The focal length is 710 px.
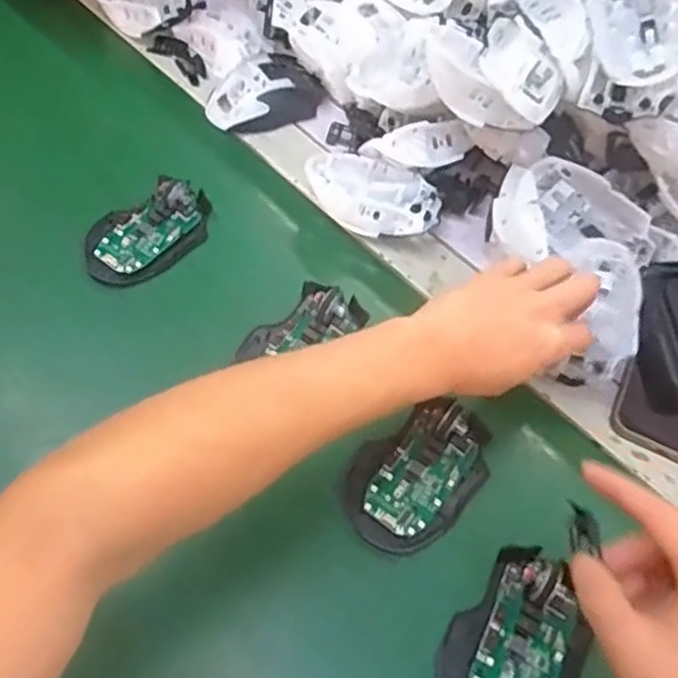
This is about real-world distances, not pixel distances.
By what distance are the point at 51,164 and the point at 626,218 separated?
0.542 m

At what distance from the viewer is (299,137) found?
2.187 feet

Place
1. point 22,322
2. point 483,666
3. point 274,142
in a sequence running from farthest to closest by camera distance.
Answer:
point 22,322, point 274,142, point 483,666

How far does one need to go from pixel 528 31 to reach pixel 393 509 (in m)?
0.363

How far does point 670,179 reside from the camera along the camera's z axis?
57.5cm

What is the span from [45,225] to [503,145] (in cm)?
47.0

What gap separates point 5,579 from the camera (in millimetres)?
243

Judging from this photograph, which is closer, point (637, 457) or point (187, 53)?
point (637, 457)

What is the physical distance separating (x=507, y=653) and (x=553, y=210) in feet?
1.141

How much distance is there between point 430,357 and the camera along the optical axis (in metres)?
0.418

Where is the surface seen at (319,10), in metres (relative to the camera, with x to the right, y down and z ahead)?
(-0.020, -0.309, 0.671)

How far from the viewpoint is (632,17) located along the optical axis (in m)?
0.561

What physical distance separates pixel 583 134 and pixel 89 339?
1.807 feet

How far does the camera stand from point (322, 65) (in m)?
0.667

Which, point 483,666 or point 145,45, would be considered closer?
point 483,666

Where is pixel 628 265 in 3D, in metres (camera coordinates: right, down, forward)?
(0.213, -0.054, 0.551)

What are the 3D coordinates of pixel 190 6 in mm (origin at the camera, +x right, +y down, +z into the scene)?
(-149, -331, 696)

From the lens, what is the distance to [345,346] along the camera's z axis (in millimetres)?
402

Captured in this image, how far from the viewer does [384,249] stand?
0.595 meters

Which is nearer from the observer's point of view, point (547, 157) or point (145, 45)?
point (547, 157)

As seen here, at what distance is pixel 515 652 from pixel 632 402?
23.0cm

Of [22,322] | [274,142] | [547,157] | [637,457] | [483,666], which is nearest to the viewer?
[483,666]

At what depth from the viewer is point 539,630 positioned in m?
0.434
